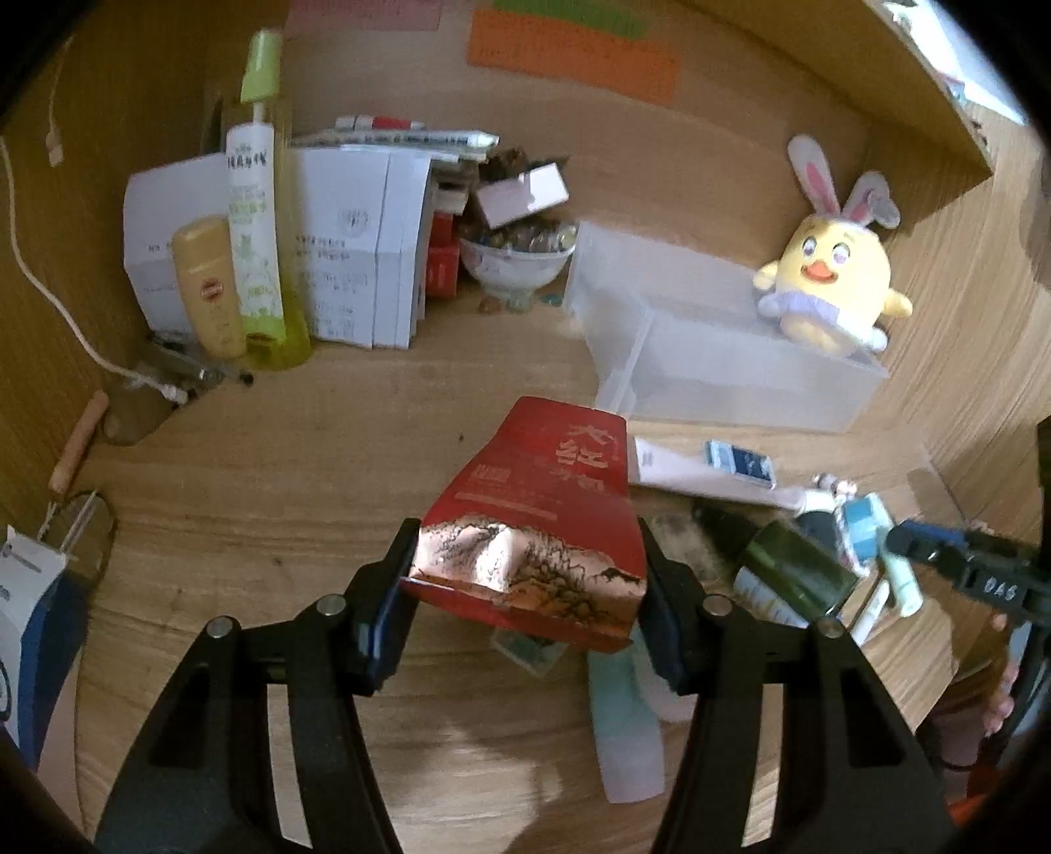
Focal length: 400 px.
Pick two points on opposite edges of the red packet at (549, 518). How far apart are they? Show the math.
True span ≈ 5.0 cm
Edge pixels: (443, 492), (641, 542)
Apparent span = √((641 − 443)² + (542 − 492)²) = 204 px
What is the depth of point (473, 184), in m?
0.283
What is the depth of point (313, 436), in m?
0.198
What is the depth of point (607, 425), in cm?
17.3
